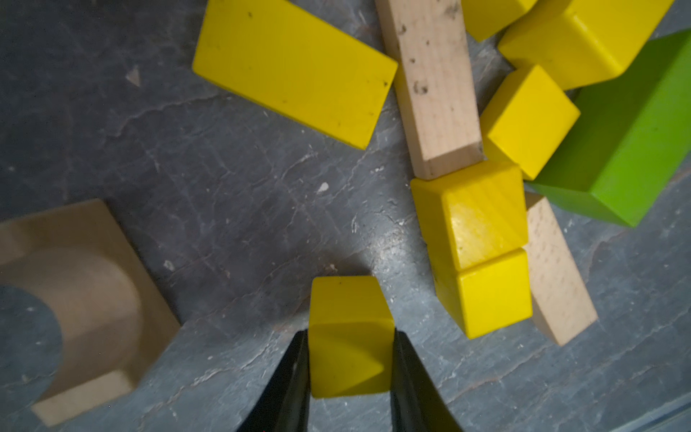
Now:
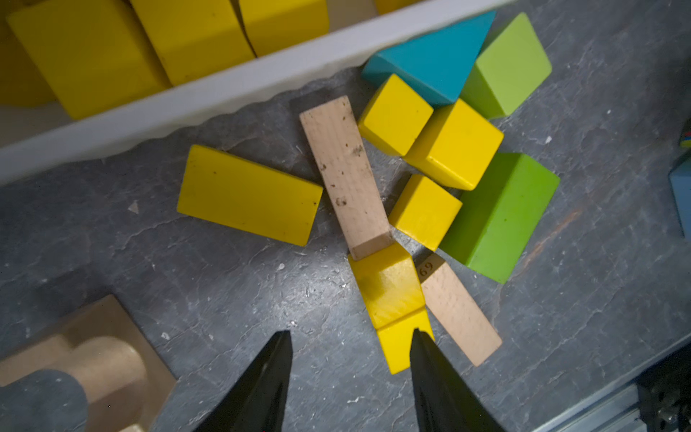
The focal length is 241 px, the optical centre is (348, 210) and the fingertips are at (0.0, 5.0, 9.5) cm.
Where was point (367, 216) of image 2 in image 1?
[452, 114]
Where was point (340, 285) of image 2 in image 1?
[397, 221]
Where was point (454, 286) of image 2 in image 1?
[551, 232]
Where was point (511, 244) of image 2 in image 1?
[657, 168]
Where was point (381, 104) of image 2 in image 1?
out of view
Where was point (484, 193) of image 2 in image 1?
[620, 95]
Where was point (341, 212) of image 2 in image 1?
[419, 104]
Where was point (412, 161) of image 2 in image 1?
[527, 34]
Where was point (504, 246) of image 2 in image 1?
[646, 169]
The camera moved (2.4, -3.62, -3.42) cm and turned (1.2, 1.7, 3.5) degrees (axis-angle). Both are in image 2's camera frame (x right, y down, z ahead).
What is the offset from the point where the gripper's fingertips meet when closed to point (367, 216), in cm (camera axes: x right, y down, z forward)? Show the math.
Match in image 1: (452, 114)
Lens distortion: small
Corrected for the turn = (452, 114) rotated by (-1.2, -1.7, -3.5) degrees = (437, 115)
Disparity in y = 115 − 216 = -101 px
Pixels from centre = 115 − 210 = -95 px
Depth = (focal length × move down − pixels from centre × move ahead) / disparity = (241 × (-3.62) − (-95) × (-3.42)) / (-101) = (-872.42 − 324.9) / (-101) = -1197.32 / (-101) = 11.9 cm
Right of the camera = (x − centre x) × depth / focal length = (367 − 348) × 11.9 / 241 = 0.9 cm
Down from the camera = (y − centre y) × depth / focal length = (216 − 210) × 11.9 / 241 = 0.3 cm
Offset = (right, down, depth) − fingertips = (0.9, 0.3, 11.9) − (0.0, 5.0, 9.5) = (0.9, -4.7, 2.4) cm
Between the fingers? no
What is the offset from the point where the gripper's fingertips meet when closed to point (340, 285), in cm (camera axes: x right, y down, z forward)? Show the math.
Match in image 1: (397, 221)
Lens distortion: small
Corrected for the turn = (397, 221) rotated by (-1.2, -1.7, -3.5) degrees = (390, 223)
Disparity in y = 223 − 285 = -62 px
Pixels from centre = 223 − 210 = 13 px
Depth = (focal length × move down − pixels from centre × move ahead) / disparity = (241 × (-3.62) − 13 × (-3.42)) / (-62) = (-872.42 − (-44.46)) / (-62) = -827.96 / (-62) = 13.4 cm
Right of the camera ≈ -0.4 cm
Down from the camera ≈ 3.9 cm
Offset = (right, down, depth) − fingertips = (-0.4, 3.9, 13.4) − (0.0, 5.0, 9.5) = (-0.4, -1.1, 3.9) cm
Between the fingers? no
